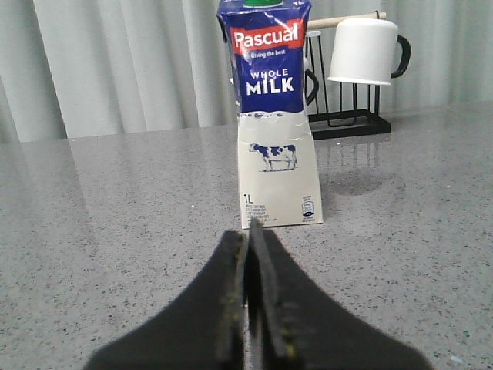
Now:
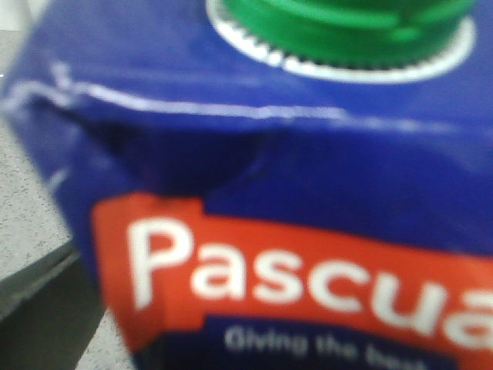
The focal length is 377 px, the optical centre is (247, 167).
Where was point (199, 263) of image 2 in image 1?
[245, 40]
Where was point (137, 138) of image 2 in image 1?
[235, 18]
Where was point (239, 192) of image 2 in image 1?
[250, 24]
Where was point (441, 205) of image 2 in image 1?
[275, 16]
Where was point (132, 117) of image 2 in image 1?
[234, 15]
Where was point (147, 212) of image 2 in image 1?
[236, 32]
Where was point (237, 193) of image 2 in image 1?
[249, 24]
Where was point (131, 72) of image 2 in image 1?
[233, 12]
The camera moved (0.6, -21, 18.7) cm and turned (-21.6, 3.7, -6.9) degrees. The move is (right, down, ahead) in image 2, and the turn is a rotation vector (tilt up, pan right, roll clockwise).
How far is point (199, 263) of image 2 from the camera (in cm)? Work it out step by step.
Same point in image 1: (245, 40)
Lens distortion: small
With the camera's turn undone = (245, 40) rotated by (21.6, -3.7, 6.9) degrees = (246, -152)
Parallax in y = -152 - 263 = -415 px
Pixels from centre = -152 - 167 = -319 px
Depth = (focal length * move down - pixels from centre * move ahead) / parallax = (377 * (-21) - (-319) * 18.7) / (-415) = (-7917 - (-5965.3)) / (-415) = -1951.7 / (-415) = 4.7 cm
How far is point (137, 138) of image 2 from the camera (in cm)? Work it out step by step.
Same point in image 1: (235, 18)
Lens distortion: small
With the camera's turn undone = (235, 18) rotated by (21.6, -3.7, 6.9) degrees = (237, -189)
Parallax in y = -189 - 138 = -327 px
Pixels from centre = -189 - 167 = -356 px
Depth = (focal length * move down - pixels from centre * move ahead) / parallax = (377 * (-21) - (-356) * 18.7) / (-327) = (-7917 - (-6657.2)) / (-327) = -1259.8 / (-327) = 3.9 cm
